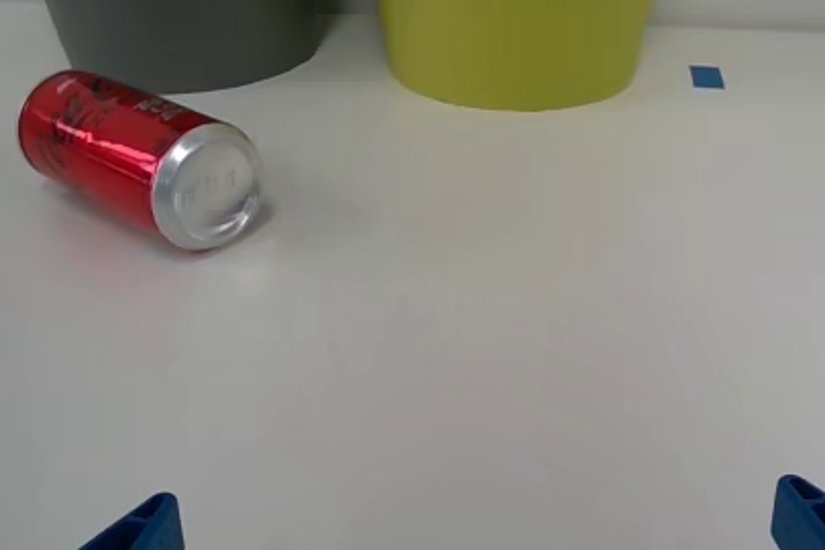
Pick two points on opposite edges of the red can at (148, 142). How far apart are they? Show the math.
Real size ≈ 5.3 cm
Edges: (113, 217), (168, 101)
Size in pixels = √((168 - 113)² + (217 - 101)²) = 128 px
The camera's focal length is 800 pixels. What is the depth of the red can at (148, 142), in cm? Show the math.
Distance = focal length × real size / size in pixels = 800 × 5.3 / 128 = 33.1 cm
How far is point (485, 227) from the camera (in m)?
0.348
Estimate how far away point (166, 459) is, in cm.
23.7
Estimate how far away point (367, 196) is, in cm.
36.8
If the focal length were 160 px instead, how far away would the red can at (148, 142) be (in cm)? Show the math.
Distance = focal length × real size / size in pixels = 160 × 5.3 / 128 = 6.6 cm
